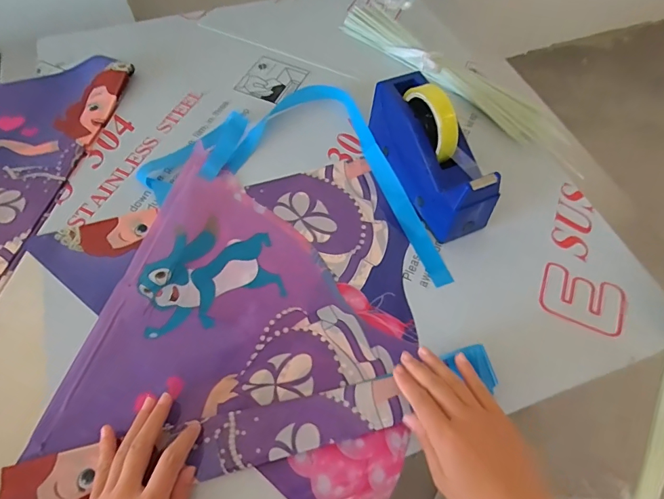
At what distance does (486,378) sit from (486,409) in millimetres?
57

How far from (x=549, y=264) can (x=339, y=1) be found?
583mm

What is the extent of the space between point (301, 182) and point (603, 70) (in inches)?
57.85

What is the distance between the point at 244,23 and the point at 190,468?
2.259 ft

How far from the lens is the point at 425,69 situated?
671 mm

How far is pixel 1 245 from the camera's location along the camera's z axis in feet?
1.65

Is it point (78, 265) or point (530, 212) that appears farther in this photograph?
point (530, 212)

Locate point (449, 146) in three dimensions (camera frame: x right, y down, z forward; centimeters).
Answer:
(13.5, -11.8, 49.1)

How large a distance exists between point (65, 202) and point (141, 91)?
207mm

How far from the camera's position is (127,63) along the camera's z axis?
0.65 m

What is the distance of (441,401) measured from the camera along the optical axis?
0.37 meters

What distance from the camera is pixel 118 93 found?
2.064ft

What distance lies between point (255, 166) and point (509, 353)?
1.279 feet

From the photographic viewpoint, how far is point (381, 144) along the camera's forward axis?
0.58 m

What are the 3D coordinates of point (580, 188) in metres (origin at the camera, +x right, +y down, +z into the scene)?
(0.339, -0.084, 0.584)

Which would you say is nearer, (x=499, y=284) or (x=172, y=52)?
(x=499, y=284)

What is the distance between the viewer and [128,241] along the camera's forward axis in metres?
0.52

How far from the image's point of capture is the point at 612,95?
141.0cm

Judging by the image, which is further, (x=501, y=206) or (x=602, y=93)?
(x=602, y=93)

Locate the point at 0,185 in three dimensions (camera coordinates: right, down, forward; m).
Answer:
(-0.426, -0.082, 0.550)

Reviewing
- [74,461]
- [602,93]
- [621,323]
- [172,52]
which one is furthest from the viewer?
[602,93]

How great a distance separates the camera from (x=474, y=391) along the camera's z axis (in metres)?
0.39

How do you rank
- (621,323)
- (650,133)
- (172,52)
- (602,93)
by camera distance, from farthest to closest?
1. (602,93)
2. (650,133)
3. (172,52)
4. (621,323)
